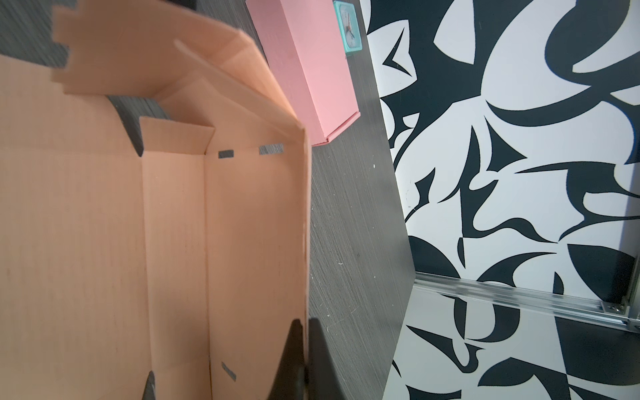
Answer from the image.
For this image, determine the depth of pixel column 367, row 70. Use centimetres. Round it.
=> Around 45 centimetres
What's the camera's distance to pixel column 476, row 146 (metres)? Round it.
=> Around 0.48 metres
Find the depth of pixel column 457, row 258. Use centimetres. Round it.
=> Around 63 centimetres
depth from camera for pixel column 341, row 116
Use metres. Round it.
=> Around 0.29 metres
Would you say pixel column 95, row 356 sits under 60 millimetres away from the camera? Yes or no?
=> No
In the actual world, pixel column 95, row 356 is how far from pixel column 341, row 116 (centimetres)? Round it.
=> Around 29 centimetres
